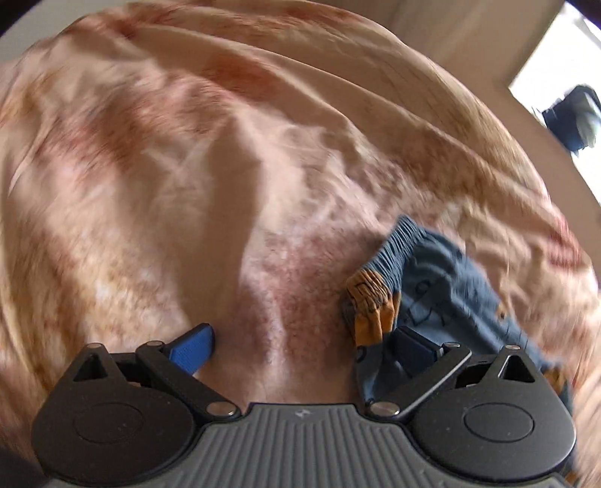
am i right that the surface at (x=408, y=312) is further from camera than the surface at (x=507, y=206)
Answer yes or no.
no
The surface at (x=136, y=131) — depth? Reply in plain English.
The z-distance from the camera to the surface at (x=136, y=131) is 18.4 cm.
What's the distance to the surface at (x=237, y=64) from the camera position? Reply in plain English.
Looking through the camera, the surface at (x=237, y=64) is about 25.6 cm away.
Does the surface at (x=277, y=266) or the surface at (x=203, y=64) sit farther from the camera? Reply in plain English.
Of the surface at (x=277, y=266) and the surface at (x=203, y=64), the one sitting further away is the surface at (x=203, y=64).
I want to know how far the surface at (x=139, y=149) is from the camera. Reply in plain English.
The z-distance from the camera to the surface at (x=139, y=149) is 18.1 cm.
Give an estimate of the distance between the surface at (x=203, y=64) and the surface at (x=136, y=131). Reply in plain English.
In the real scene, the surface at (x=203, y=64) and the surface at (x=136, y=131) are separated by 15.2 cm, point to point.
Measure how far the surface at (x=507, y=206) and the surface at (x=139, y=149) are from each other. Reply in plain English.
Straight-line distance, the surface at (x=507, y=206) to the surface at (x=139, y=149): 37.8 cm.
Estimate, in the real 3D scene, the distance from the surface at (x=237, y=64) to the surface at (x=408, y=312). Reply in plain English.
Going straight from the surface at (x=237, y=64) to the surface at (x=408, y=312) covers 30.8 cm.
